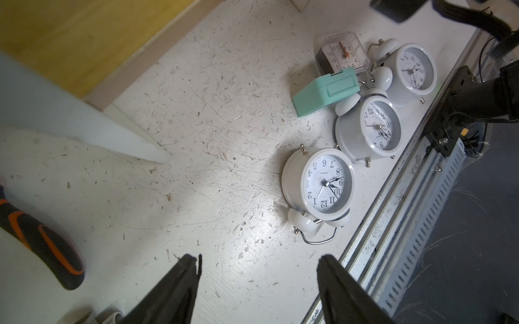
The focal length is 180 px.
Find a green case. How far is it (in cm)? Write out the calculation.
Pixel: (330, 88)
Edge pixels: (319, 77), (331, 103)
Size in the image = √((331 - 319)² + (103 - 77)²) = 29 px
True size ≈ 3.1 cm
Distance = focal length · true size / size in the image = 180 · 3.1 / 29 = 19.2 cm
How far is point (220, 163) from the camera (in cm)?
22.0
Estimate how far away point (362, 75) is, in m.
0.299
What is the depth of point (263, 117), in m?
0.242
